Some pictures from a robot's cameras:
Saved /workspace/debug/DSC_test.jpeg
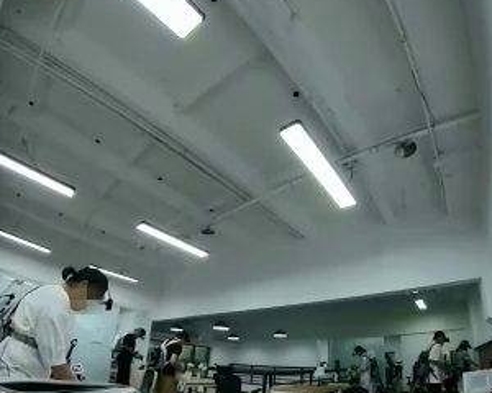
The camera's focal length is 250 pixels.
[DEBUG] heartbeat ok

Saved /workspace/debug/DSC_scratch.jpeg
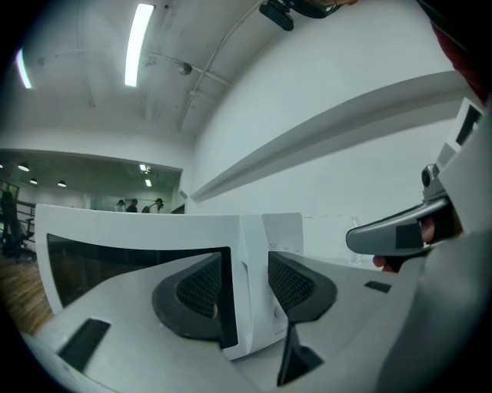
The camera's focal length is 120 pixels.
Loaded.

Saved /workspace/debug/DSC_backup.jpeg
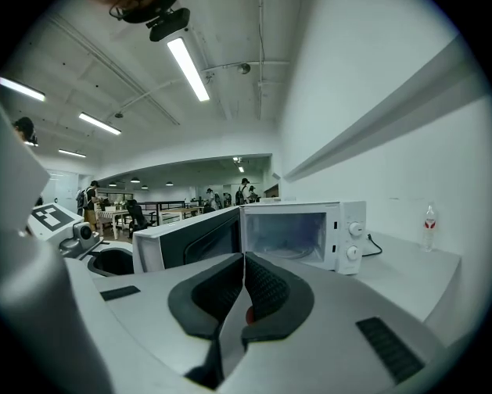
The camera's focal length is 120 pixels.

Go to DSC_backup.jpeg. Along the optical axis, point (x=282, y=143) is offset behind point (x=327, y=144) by 5ft.
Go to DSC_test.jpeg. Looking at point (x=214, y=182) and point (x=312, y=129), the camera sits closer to point (x=312, y=129).
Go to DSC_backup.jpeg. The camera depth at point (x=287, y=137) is 7ft.
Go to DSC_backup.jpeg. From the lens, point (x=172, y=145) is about 10ft away.
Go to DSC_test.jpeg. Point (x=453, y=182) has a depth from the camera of 7ft.
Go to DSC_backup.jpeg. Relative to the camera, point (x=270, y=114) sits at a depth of 8ft.
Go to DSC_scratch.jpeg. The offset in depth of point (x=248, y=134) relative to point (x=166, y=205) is -14ft.
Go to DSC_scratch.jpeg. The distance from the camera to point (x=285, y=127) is 2ft.
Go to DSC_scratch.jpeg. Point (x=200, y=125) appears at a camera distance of 8ft.
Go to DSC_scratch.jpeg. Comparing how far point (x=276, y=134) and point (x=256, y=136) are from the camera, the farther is point (x=256, y=136).
